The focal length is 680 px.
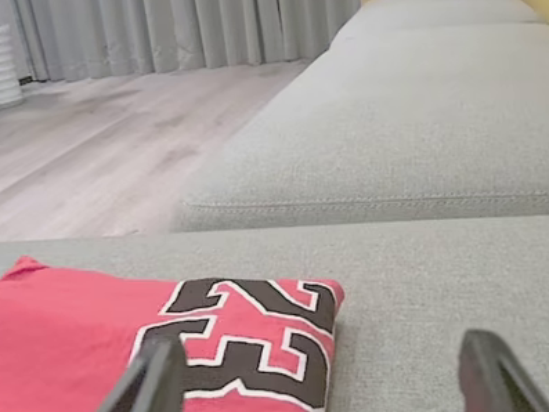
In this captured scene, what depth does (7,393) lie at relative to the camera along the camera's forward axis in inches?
10.29

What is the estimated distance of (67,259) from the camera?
1.550ft

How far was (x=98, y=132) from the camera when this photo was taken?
2.670m

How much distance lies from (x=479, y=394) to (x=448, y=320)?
0.755 ft

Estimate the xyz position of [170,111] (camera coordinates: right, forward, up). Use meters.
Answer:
(-0.417, 2.872, 0.376)

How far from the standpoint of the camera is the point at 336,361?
0.292 metres

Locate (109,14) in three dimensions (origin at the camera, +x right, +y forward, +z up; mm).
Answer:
(-889, 3935, 1028)

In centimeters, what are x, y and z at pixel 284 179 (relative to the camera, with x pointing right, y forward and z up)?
(1.0, 68.7, 2.6)

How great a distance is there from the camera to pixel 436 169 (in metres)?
0.648

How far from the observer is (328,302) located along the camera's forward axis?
299 millimetres

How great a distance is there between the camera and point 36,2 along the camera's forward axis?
400.0cm

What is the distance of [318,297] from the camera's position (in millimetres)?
294

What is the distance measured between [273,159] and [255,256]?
1.017 ft

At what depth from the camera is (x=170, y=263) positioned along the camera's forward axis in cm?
42.7
